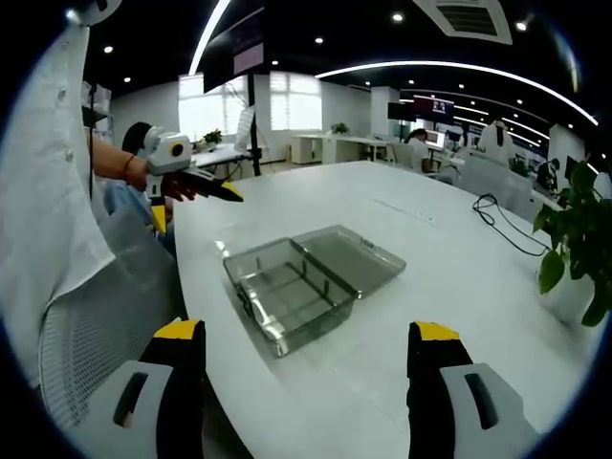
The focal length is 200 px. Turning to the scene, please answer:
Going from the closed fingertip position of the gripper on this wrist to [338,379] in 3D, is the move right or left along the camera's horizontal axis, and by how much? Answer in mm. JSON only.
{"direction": "right", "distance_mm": 29}

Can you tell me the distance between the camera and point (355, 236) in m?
0.365

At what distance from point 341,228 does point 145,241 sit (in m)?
0.374

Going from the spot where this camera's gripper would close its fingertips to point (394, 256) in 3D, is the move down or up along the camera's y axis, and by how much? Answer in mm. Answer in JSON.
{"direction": "up", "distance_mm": 26}

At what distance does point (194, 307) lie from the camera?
9.87 inches

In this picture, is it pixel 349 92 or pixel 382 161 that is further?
pixel 349 92

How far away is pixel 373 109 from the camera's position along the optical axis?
5.059 metres

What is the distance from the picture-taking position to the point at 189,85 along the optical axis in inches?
125.15

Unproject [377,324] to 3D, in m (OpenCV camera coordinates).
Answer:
(0.091, 0.116, 0.230)

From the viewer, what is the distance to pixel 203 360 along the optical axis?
0.074 m

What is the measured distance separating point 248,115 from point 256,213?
0.644 metres

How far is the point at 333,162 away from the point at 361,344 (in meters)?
4.035

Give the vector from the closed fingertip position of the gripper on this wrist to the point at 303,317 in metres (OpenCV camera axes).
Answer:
(-0.008, 0.045, 0.118)

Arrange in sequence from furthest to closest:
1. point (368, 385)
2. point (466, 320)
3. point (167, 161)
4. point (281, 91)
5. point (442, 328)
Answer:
1. point (281, 91)
2. point (167, 161)
3. point (466, 320)
4. point (368, 385)
5. point (442, 328)

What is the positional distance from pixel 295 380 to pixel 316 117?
6.025 m

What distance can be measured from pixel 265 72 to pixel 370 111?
12.358 ft

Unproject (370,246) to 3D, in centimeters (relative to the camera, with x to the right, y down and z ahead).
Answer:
(11.1, 2.0, 33.7)

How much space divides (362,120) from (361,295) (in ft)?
22.976

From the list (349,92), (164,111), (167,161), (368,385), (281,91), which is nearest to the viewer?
(368,385)

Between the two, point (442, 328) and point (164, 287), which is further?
point (164, 287)

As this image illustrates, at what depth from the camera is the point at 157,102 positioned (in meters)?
2.934

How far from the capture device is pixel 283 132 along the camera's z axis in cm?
482.7

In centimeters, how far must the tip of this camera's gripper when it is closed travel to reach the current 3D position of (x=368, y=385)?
11.7

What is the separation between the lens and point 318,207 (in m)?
0.561

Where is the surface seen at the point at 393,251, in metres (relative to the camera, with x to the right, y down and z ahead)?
(0.171, 0.033, 0.372)

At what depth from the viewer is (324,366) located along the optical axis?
0.185 m

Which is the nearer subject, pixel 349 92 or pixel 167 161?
pixel 167 161
